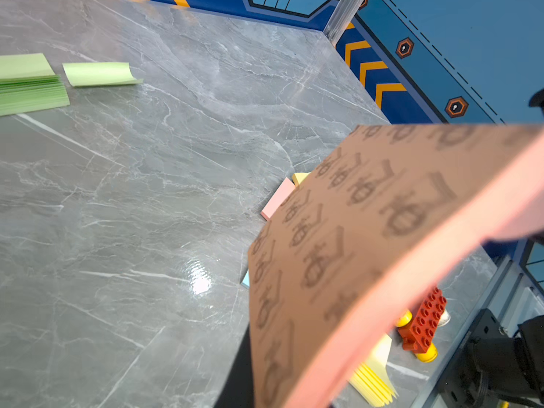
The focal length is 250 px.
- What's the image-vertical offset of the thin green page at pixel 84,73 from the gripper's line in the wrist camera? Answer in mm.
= 63 up
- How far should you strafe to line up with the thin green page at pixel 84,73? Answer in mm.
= 244 to the left
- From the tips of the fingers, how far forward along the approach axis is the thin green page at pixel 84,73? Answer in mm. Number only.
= 282
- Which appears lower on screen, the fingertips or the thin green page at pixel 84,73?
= the fingertips
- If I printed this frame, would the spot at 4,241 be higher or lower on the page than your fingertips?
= higher
